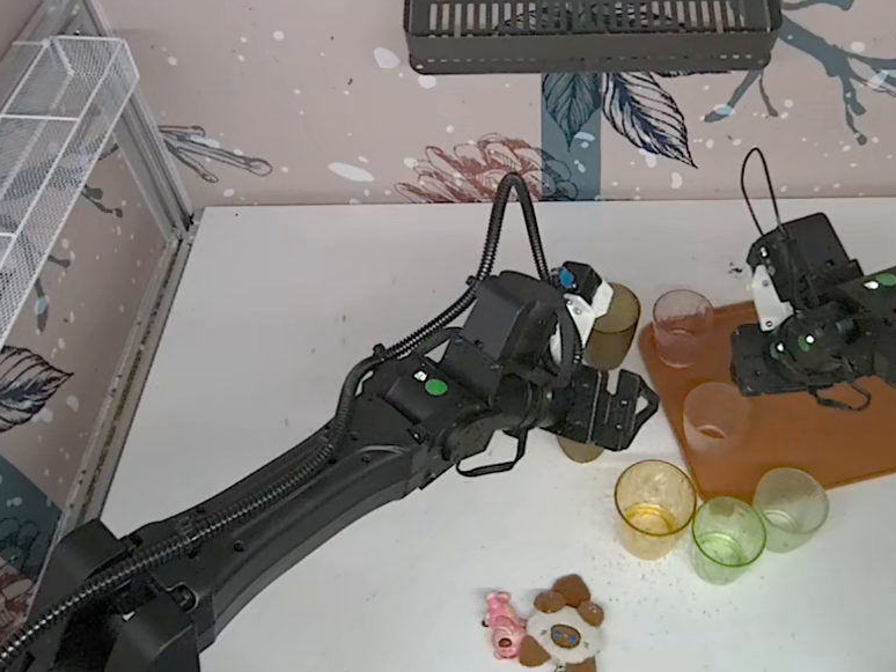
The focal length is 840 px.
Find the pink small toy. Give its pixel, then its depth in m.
(505, 627), 0.818 m
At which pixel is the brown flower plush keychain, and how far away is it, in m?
(564, 628), 0.820 m
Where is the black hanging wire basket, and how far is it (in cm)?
(711, 7), 95.4 cm
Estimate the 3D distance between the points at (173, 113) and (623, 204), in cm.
64.1
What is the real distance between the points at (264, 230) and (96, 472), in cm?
39.6
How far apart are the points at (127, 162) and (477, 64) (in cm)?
54.8
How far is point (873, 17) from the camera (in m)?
1.038
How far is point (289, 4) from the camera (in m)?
1.021
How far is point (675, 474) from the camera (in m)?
0.869
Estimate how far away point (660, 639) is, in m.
0.848
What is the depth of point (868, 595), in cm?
87.3
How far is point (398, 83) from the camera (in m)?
1.117
